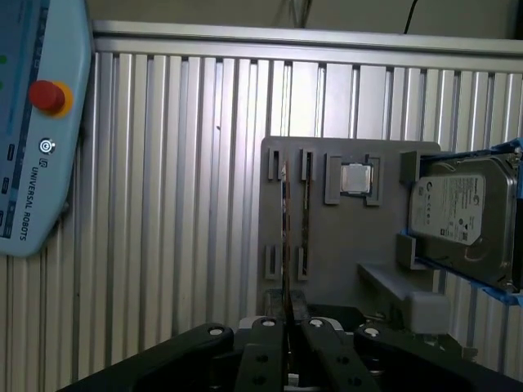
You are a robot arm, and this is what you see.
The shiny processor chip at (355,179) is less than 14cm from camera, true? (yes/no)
no

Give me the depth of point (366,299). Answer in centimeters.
37cm

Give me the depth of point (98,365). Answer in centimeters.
39cm

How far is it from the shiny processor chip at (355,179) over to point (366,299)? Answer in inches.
6in

